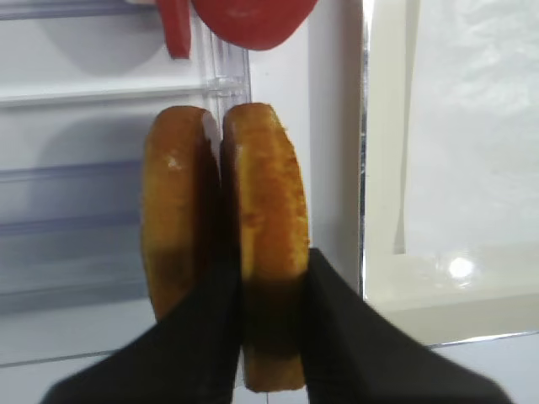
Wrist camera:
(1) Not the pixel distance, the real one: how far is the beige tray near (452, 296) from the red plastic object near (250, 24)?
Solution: ~20.9 centimeters
